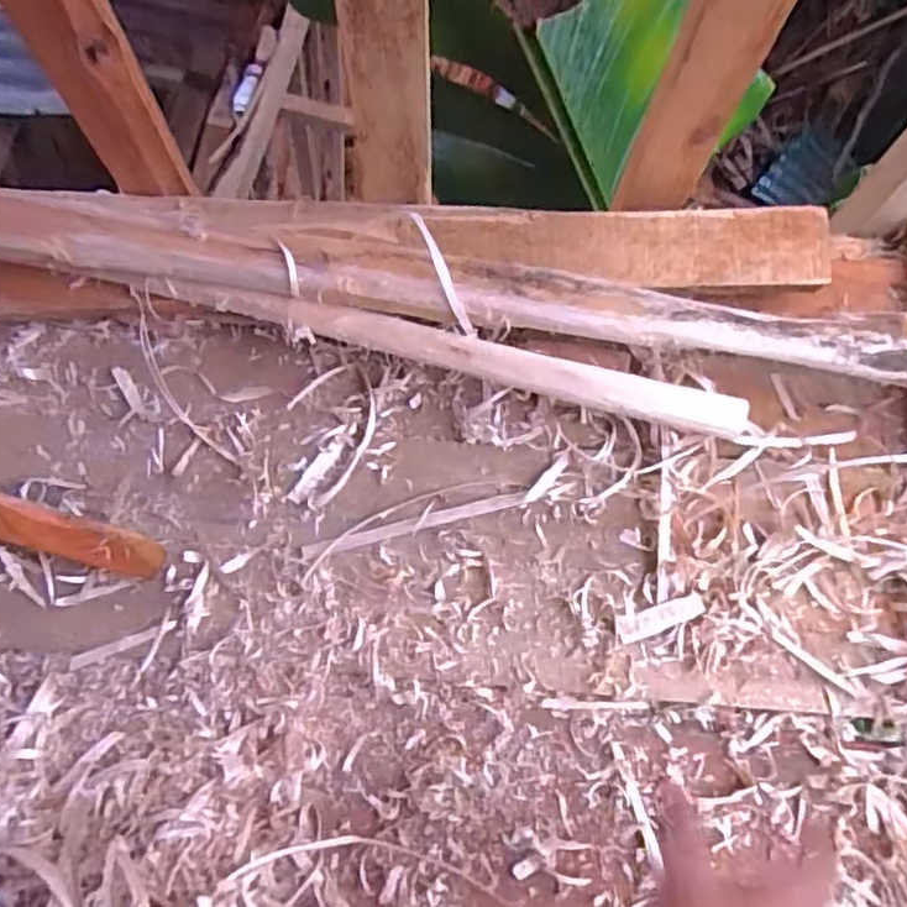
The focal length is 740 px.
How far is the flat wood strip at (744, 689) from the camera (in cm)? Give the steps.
Edge pixels: (634, 679), (828, 695)
Physical size ≈ 13.7 cm
Size in the image = √((828 - 634)² + (695 - 679)²) = 195 px
Distance = focal length × physical size / size in the image = 740 × 13.7 / 195 = 52.0 cm
